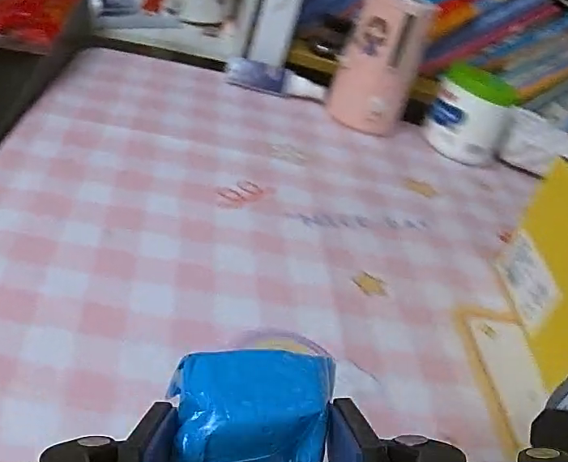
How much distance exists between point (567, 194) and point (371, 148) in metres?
0.263

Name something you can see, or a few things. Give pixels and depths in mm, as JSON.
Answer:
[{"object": "blue packet", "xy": [248, 415], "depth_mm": 129}, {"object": "pink checked tablecloth", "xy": [134, 196], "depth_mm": 449}]

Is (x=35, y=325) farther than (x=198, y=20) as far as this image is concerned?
No

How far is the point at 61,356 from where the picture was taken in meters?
0.302

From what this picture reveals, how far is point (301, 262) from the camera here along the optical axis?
0.440 meters

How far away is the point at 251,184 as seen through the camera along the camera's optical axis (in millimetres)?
513

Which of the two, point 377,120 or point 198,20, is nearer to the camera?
point 377,120

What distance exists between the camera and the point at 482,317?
0.451m

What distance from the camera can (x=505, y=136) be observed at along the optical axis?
0.735 m

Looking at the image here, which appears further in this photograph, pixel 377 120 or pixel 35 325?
pixel 377 120

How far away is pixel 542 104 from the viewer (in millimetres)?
852

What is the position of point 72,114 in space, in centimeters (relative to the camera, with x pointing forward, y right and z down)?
(53.3, -19.5, -11.0)

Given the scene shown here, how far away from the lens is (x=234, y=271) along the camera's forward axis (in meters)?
0.407

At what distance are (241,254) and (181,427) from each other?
0.985 ft

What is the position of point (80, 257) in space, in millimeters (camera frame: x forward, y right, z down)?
(373, -130, 16)

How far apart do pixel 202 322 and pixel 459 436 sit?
170 millimetres

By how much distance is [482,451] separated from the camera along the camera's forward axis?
33.3 centimetres

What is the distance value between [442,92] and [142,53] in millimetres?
379
